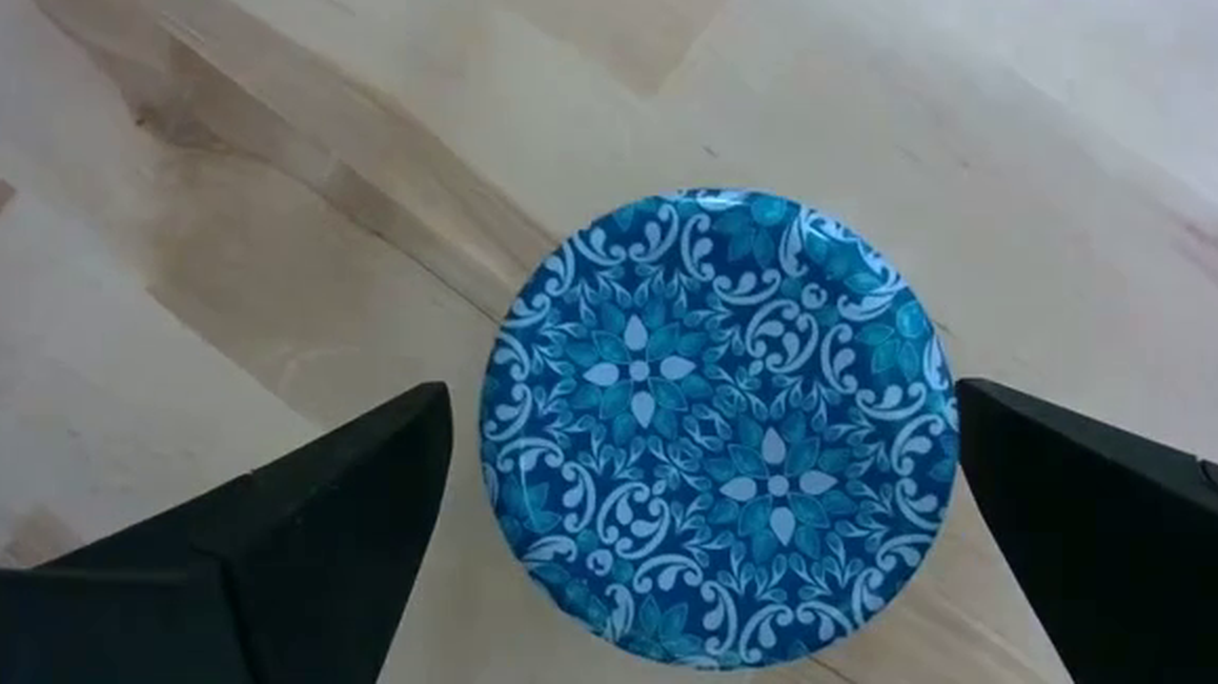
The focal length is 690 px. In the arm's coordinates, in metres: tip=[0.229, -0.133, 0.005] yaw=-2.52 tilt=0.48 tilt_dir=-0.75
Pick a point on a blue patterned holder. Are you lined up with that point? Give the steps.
Blue patterned holder: at (722, 407)
Going straight down, the gripper lands at: (722, 423)
Gap right in the image ≈ 0.000 m
Gap up in the image ≈ 0.004 m
Image right, in the arm's axes = (cos(yaw), sin(yaw)) = (cos(-2.52), sin(-2.52)) = (-0.813, -0.582)
Image up, in the arm's axes = (-sin(yaw), cos(yaw)) = (0.582, -0.813)
Move = gap right × image right + gap up × image up = 0.000 × (-0.813, -0.582) + 0.004 × (0.582, -0.813) = (0.002, -0.003) m
Target = tip + move = (0.229, -0.133) + (0.002, -0.003) = (0.231, -0.136) m
Length of the move = √(0.002² + (-0.003)²) = 0.004 m
Lined up (within 0.02 m)? 0.004 < 0.02, so yes
